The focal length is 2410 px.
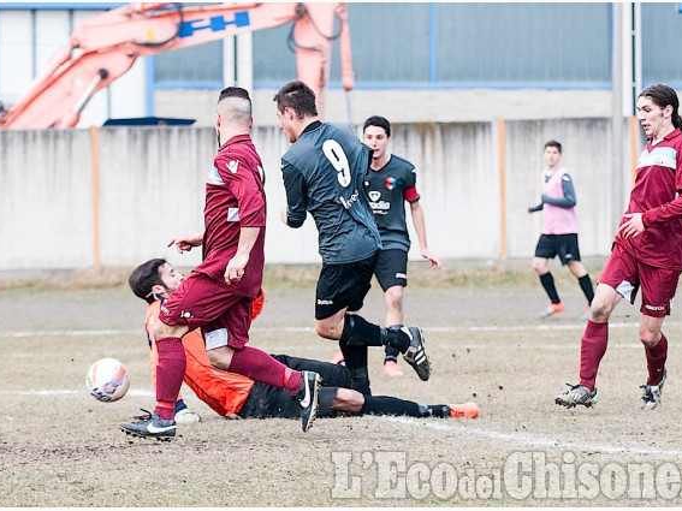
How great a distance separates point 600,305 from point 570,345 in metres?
7.85

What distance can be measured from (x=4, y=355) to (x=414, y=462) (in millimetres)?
12378

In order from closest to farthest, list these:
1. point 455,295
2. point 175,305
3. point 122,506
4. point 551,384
point 122,506 → point 175,305 → point 551,384 → point 455,295

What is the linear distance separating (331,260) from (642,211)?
2020 millimetres

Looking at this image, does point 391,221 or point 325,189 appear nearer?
point 325,189

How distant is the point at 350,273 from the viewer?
1494 cm

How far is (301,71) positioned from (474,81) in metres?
14.3

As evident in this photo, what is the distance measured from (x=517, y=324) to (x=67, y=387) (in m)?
9.35

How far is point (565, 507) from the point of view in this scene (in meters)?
10.2

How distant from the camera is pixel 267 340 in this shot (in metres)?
25.3

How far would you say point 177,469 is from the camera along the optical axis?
12.1 metres

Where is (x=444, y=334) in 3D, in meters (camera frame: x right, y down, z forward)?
(1.10, 0.85, 25.78)

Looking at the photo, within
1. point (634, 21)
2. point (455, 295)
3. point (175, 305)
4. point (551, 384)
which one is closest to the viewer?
point (175, 305)

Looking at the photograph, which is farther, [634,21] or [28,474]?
[634,21]

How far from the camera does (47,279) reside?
3949cm

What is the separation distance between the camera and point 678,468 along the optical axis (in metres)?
11.6

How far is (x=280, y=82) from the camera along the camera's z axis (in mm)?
62506

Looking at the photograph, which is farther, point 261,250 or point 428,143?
point 428,143

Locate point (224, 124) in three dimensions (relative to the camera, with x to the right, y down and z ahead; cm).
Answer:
(-65, -73, 1349)

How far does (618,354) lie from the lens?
21.7 m

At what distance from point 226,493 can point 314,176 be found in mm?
3576

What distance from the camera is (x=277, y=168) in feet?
129

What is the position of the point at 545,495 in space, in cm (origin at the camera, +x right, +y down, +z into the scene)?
(90, 106, 1064)
